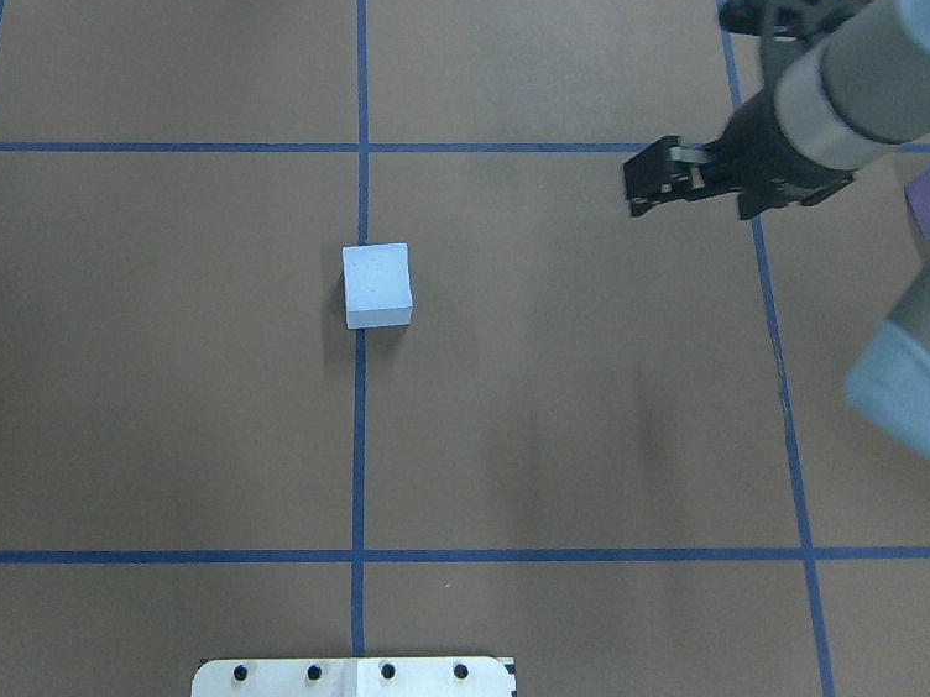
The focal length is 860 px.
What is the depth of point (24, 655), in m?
0.73
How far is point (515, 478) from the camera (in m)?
0.78
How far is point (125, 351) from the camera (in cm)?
82.0
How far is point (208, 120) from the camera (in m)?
0.91
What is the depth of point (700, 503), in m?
0.78
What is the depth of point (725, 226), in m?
0.87
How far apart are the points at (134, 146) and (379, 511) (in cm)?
44.3
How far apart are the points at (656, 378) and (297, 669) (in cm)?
41.2
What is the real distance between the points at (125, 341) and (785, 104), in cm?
60.2
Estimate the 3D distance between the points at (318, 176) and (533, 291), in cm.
24.8
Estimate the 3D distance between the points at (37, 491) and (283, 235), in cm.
32.3
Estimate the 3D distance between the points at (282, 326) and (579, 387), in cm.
28.7
